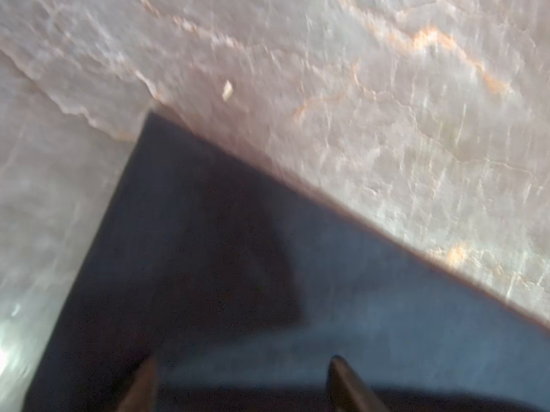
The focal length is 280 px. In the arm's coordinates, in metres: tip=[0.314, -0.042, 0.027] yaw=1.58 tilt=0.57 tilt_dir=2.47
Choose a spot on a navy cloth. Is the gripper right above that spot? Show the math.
Navy cloth: at (232, 279)
Spot straight below the gripper: (222, 351)
Offset right in the image ≈ 0.004 m
Offset up in the image ≈ 0.027 m
Image right, in the arm's axes = (cos(yaw), sin(yaw)) = (cos(1.58), sin(1.58)) = (-0.009, 1.000)
Image up, in the arm's axes = (-sin(yaw), cos(yaw)) = (-1.000, -0.009)
Move = offset right · image right + offset up · image up = 0.004 · (-0.009, 1.000) + 0.027 · (-1.000, -0.009) = (-0.027, 0.004) m
New position = tip + move = (0.314, -0.042) + (-0.027, 0.004) = (0.287, -0.038) m
Length of the move = √((-0.027)² + 0.004²) = 0.027 m
Lined up (within 0.02 m)? 0.027 ≥ 0.02, so no
